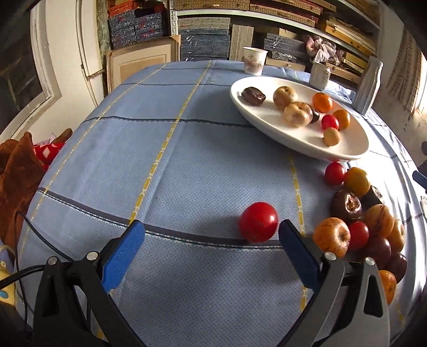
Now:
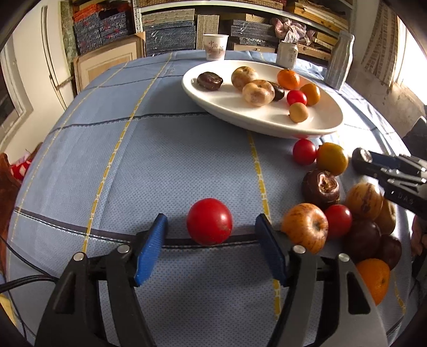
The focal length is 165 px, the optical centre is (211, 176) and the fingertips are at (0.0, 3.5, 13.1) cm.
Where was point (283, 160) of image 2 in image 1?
[316, 178]
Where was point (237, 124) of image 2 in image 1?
[280, 141]
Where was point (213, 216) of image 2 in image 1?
[266, 218]
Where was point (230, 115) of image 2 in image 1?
[274, 132]
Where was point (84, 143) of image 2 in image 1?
[126, 136]
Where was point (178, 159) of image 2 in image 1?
[227, 167]
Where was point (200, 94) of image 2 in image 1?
[247, 108]
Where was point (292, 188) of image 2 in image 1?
[322, 204]
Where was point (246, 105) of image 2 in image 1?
[286, 124]
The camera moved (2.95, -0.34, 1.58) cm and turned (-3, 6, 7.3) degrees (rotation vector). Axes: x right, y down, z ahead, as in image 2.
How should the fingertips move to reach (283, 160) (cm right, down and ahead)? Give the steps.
In image 1: (316, 178)
Lens distortion: too large to triangulate
Depth: about 16.3 cm
Right of the camera: about 7.7 cm
Down from the camera: about -1.7 cm
Offset = (right, down, depth) - fingertips = (7.7, -1.7, 16.3) - (0.0, 3.5, 13.1) = (7.7, -5.2, 3.2) cm
Between the fingers? no
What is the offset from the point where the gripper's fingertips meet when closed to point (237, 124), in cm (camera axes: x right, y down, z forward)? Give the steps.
In image 1: (280, 141)
Lens distortion: too large to triangulate
Depth: about 16.2 cm
Right of the camera: about 2.7 cm
Down from the camera: about -5.3 cm
Offset = (right, down, depth) - fingertips = (2.7, -5.3, 16.2) - (0.0, 3.5, 13.1) = (2.7, -8.8, 3.1) cm
Between the fingers? no
